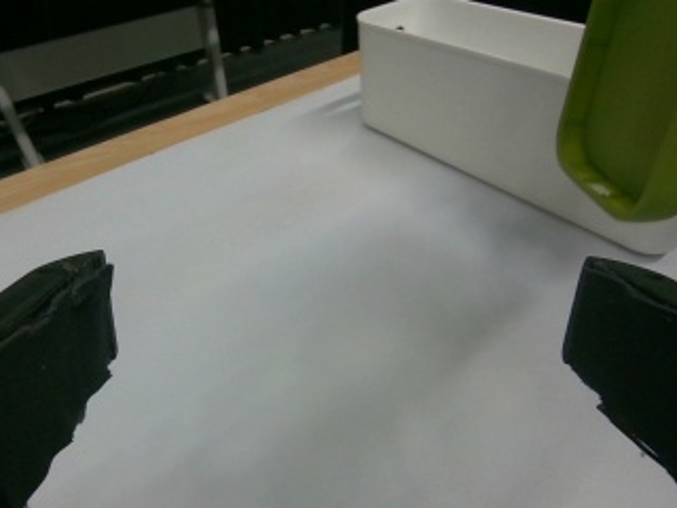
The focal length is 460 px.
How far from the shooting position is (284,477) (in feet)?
0.652

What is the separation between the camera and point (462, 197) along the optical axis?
1.152 feet

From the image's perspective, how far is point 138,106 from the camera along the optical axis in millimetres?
1911

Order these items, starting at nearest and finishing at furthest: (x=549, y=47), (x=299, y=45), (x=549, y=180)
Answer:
(x=549, y=180) < (x=549, y=47) < (x=299, y=45)

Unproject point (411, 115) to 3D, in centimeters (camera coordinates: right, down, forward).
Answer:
(5.8, -11.3, 38.0)

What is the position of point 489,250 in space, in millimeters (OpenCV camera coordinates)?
(97, -2, 308)

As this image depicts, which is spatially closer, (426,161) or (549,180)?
(549,180)

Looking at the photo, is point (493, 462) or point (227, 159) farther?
point (227, 159)

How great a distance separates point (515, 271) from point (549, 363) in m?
0.066

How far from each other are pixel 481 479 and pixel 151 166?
0.339 metres

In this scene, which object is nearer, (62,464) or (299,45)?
(62,464)

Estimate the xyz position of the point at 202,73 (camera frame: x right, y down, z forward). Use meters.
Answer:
(-0.663, -0.877, 2.170)

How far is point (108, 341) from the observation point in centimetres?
8.2

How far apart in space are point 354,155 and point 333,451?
10.11 inches

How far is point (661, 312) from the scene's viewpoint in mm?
76

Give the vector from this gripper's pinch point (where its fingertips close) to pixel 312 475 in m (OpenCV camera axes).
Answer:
(-0.011, 0.089, 0.086)

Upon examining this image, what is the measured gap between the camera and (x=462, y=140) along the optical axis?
0.356 m

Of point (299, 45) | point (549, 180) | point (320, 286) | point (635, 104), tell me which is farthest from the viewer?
point (299, 45)

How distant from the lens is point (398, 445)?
21.1 centimetres

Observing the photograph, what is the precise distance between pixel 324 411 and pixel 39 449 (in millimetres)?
171

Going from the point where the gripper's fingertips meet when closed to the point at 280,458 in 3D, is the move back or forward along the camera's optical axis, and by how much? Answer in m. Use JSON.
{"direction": "forward", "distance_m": 0.091}

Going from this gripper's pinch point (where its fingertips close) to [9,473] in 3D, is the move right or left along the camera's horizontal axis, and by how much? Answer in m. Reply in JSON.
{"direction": "left", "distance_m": 0.043}

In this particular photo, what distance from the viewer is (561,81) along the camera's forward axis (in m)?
0.281

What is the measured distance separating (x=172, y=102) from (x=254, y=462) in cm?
200.4

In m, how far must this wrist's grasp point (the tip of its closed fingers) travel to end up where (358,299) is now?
0.164

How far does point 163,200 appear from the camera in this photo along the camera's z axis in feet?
1.150

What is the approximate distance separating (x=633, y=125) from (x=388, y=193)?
18.2 cm
